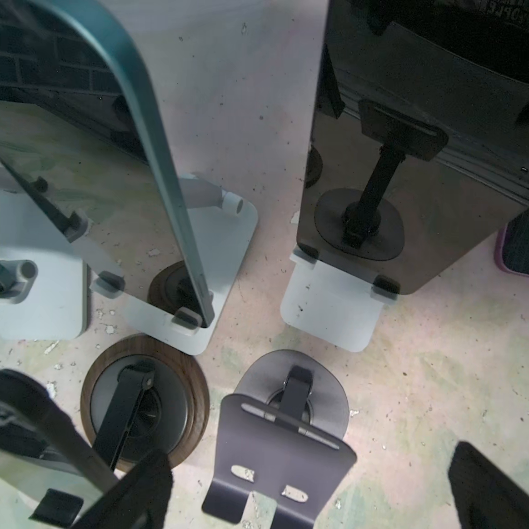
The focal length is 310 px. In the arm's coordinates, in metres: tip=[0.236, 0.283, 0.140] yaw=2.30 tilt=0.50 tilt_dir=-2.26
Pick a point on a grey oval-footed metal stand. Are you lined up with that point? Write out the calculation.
Grey oval-footed metal stand: pixel (294, 461)
Spot straight below the gripper: (309, 423)
Gap right in the image ≈ -0.008 m
Gap up in the image ≈ -0.017 m
Image right, in the arm's axes = (cos(yaw), sin(yaw)) = (cos(2.30), sin(2.30)) = (-0.666, 0.746)
Image up, in the arm's axes = (-sin(yaw), cos(yaw)) = (-0.746, -0.666)
Move = gap right · image right + gap up · image up = -0.008 · (-0.666, 0.746) + (-0.017) · (-0.746, -0.666) = (0.018, 0.005) m
New position = tip + move = (0.236, 0.283) + (0.018, 0.005) = (0.254, 0.288) m
Length of the move = √(0.018² + 0.005²) = 0.019 m
Lined up (within 0.02 m)? 0.019 < 0.02, so yes
